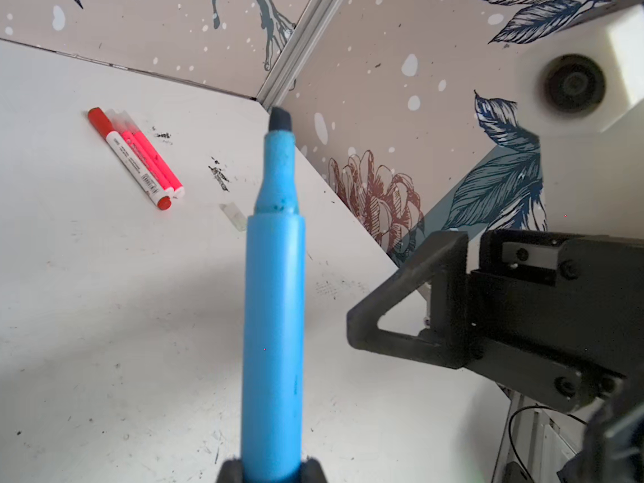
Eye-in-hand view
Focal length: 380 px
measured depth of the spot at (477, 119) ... 27 inches.
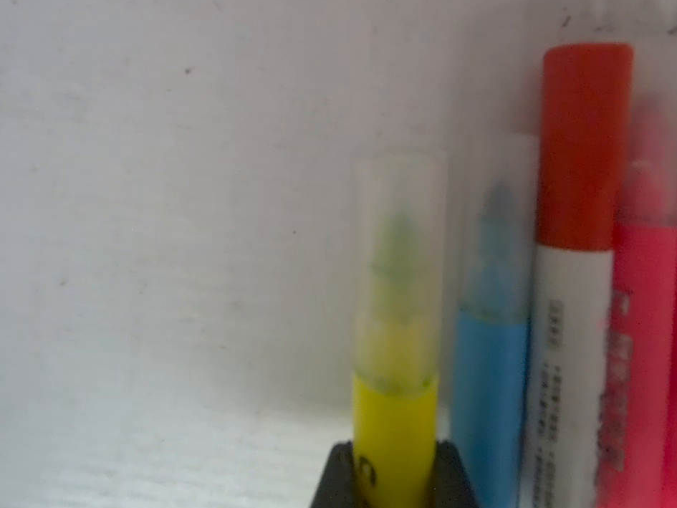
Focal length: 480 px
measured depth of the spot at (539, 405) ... 4 inches.
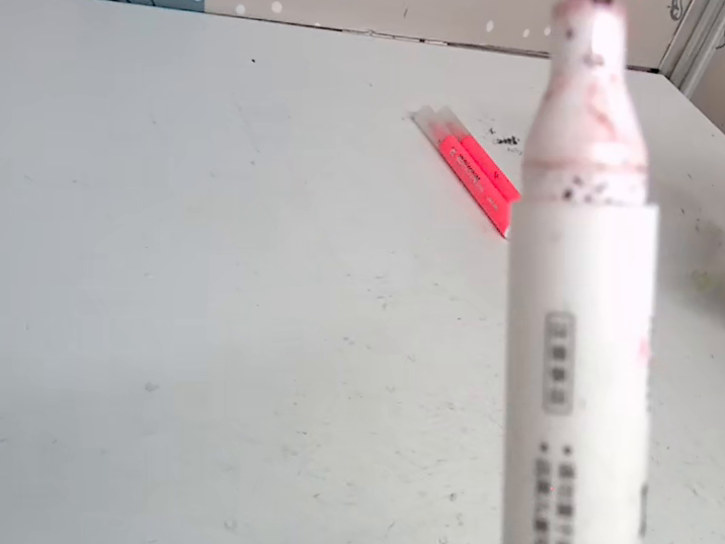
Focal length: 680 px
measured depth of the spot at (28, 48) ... 19 inches.
